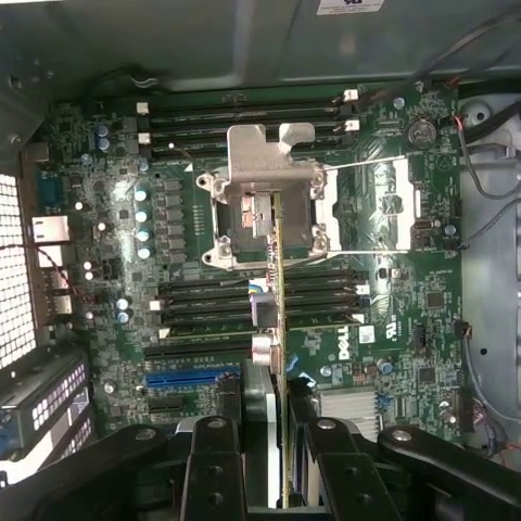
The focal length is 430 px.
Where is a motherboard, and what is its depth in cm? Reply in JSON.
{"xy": [159, 250], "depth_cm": 31.3}
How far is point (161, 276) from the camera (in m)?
0.315
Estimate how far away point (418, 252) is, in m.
0.319
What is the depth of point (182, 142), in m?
0.305
